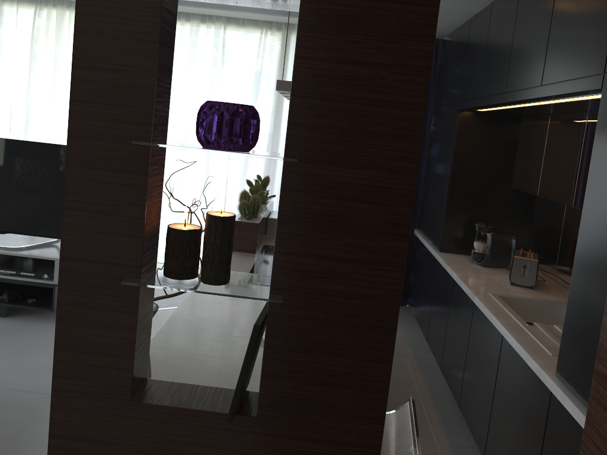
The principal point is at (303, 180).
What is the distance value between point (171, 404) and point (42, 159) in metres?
3.21

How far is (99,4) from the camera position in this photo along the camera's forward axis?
1.06m

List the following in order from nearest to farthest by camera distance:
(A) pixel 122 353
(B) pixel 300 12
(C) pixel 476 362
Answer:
(B) pixel 300 12
(A) pixel 122 353
(C) pixel 476 362

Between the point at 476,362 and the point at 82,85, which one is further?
the point at 476,362

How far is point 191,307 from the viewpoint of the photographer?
2.33 meters

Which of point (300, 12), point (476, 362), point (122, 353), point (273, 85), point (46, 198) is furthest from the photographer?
point (273, 85)

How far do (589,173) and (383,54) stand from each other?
1.29 metres

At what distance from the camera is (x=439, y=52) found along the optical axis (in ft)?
16.1

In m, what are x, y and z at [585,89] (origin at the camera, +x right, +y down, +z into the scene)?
(1.10, -0.35, 2.04)

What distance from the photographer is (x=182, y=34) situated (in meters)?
5.01

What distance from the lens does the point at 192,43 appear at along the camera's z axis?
16.3 ft

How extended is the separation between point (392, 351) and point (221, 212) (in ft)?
1.53

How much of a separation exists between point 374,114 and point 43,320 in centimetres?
363

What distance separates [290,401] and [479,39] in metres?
3.12

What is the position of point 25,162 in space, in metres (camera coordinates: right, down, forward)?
(-2.04, -0.13, 3.84)

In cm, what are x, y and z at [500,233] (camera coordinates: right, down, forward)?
(140, 37, 372)

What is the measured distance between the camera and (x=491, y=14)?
3.39 meters

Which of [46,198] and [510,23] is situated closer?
[510,23]

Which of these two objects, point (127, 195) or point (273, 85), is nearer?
point (127, 195)

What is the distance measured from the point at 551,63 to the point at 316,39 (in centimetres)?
175

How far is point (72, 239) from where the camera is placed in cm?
110

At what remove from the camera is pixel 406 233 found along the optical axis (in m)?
1.08

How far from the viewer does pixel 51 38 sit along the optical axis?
16.8 feet
